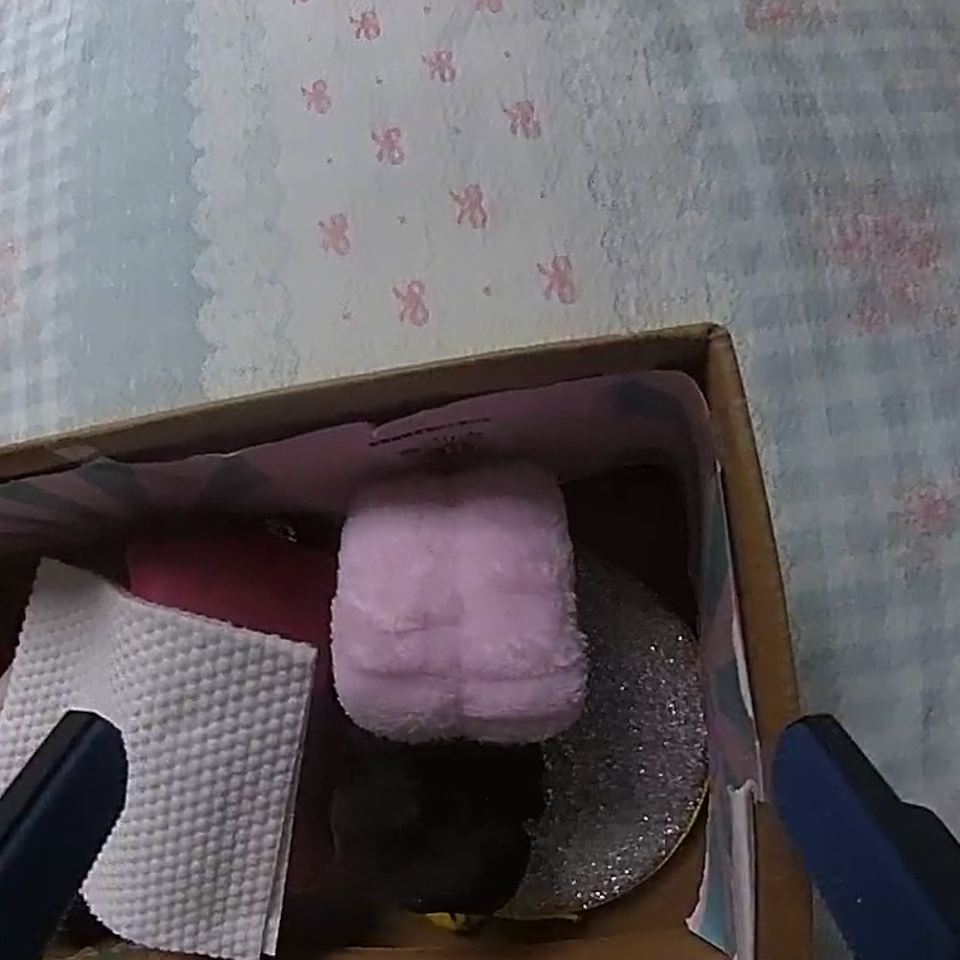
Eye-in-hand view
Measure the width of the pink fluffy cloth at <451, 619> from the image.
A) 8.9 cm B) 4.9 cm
B)
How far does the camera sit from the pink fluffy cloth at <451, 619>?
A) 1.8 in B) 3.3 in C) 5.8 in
C)
